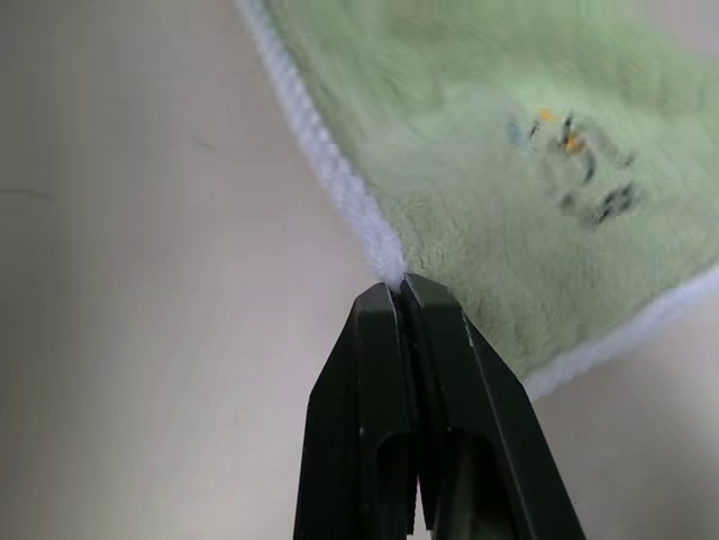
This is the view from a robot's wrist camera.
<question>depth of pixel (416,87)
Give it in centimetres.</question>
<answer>It's roughly 14.2 cm from the lens.</answer>
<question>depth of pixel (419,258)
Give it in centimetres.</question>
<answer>It's roughly 11.1 cm from the lens.</answer>
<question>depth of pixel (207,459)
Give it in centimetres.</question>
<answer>It's roughly 13.3 cm from the lens.</answer>
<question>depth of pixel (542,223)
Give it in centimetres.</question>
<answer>It's roughly 12.7 cm from the lens.</answer>
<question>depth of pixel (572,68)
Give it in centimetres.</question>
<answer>It's roughly 16.5 cm from the lens.</answer>
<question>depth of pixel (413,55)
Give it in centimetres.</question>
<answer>It's roughly 14.7 cm from the lens.</answer>
